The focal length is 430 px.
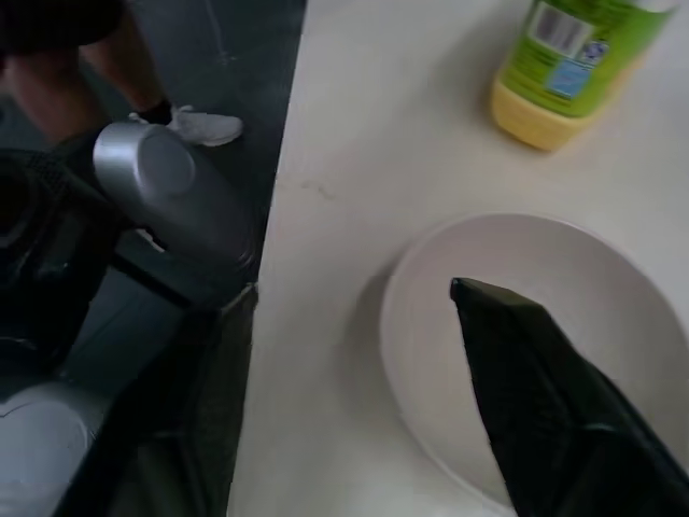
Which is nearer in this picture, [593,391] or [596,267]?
[593,391]

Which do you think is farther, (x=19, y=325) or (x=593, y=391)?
(x=19, y=325)

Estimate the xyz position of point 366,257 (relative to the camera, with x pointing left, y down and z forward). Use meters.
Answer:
(-0.017, 0.000, 0.249)

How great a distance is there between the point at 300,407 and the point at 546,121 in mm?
228

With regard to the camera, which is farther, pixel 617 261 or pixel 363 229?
pixel 363 229

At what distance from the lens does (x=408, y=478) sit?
7.49 inches

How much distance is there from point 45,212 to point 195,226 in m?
0.124

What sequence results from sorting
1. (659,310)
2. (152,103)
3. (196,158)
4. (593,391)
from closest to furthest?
(593,391), (659,310), (196,158), (152,103)

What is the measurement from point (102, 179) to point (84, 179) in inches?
0.71

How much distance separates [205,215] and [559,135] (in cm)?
29.6

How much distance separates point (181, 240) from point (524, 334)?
0.373 metres

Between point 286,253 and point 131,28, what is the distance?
893 mm

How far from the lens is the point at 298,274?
0.242 m

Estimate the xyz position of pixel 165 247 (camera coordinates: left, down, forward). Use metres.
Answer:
(0.169, -0.011, 0.412)

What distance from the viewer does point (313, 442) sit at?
19.8 cm

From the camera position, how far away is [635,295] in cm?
20.4

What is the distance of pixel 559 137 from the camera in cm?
27.4

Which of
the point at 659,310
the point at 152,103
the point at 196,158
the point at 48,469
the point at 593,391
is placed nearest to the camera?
the point at 593,391

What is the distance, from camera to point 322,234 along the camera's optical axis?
25.7 cm

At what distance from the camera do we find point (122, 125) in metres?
0.365

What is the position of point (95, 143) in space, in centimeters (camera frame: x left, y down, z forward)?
(20.3, -9.6, 35.1)

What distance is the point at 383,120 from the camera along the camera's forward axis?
0.307 meters

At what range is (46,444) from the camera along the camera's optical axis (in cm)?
24.8
